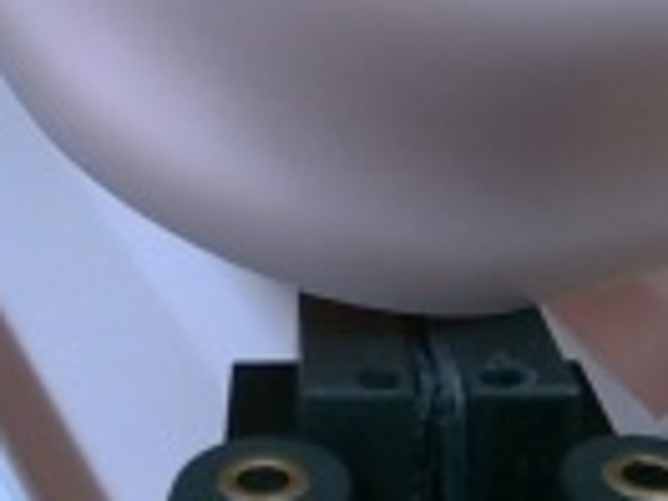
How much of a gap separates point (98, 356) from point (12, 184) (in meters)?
0.045

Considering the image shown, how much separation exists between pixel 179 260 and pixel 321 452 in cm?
12.8

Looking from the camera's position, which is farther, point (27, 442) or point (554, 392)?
point (27, 442)

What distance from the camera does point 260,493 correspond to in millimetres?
72

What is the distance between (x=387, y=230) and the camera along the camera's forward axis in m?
0.080

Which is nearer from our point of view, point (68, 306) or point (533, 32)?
point (533, 32)

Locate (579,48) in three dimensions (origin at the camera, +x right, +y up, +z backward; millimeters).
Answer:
(16, 13, -73)

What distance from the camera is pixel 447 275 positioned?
0.271 feet

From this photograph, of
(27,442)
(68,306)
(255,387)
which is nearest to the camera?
(255,387)

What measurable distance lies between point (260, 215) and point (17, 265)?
128mm

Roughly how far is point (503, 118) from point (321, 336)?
23mm

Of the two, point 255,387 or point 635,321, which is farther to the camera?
point 635,321

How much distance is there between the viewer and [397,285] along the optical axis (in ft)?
0.272

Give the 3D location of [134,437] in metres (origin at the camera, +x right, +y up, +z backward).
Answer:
(-0.032, -0.030, -0.177)

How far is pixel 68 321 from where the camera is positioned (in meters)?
0.191

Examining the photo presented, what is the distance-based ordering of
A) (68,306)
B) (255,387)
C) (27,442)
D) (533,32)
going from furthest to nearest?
1. (68,306)
2. (27,442)
3. (255,387)
4. (533,32)

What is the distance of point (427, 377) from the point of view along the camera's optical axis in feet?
0.272

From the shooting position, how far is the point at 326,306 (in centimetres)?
9.1

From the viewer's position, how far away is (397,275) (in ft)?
0.271

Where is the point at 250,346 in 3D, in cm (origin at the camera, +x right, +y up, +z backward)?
(-1.4, -1.6, -18.7)

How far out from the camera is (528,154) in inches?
3.03
